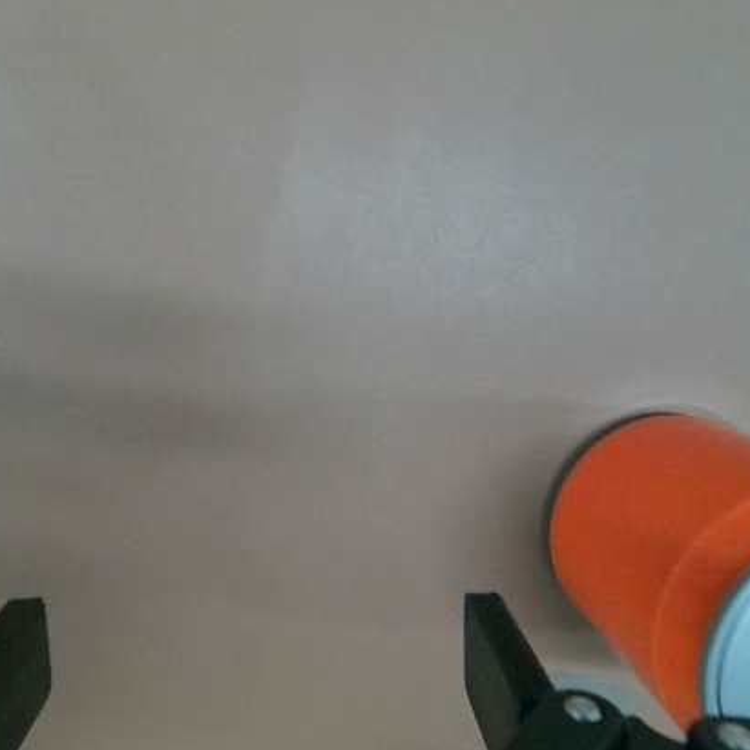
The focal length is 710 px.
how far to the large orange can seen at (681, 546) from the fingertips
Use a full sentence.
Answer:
From the fingertips, the distance to the large orange can seen at (681, 546) comes to 32.1 cm.
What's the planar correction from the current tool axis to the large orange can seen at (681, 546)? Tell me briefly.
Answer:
Go 22.3 cm right and 7.7 cm down.
